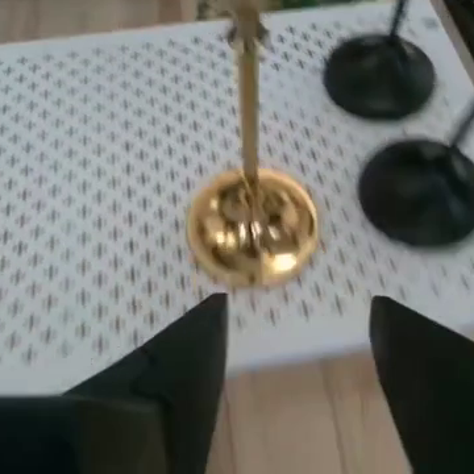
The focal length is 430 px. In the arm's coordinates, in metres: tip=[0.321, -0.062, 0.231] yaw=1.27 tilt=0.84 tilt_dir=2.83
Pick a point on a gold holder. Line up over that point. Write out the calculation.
Gold holder: pixel (253, 229)
Going straight down, the gripper lands at: (269, 413)
Gap right in the image ≈ -0.013 m
Gap up in the image ≈ 0.063 m
Image right, in the arm's axes = (cos(yaw), sin(yaw)) = (cos(1.27), sin(1.27)) = (0.296, 0.955)
Image up, in the arm's axes = (-sin(yaw), cos(yaw)) = (-0.955, 0.296)
Move = gap right * image right + gap up * image up = -0.013 * (0.296, 0.955) + 0.063 * (-0.955, 0.296) = (-0.064, 0.006) m
New position = tip + move = (0.321, -0.062) + (-0.064, 0.006) = (0.257, -0.056) m
Distance to move = sqrt((-0.064)^2 + 0.006^2) = 0.064 m
Lined up before moving (within 0.02 m)? 0.064 >= 0.02, so no
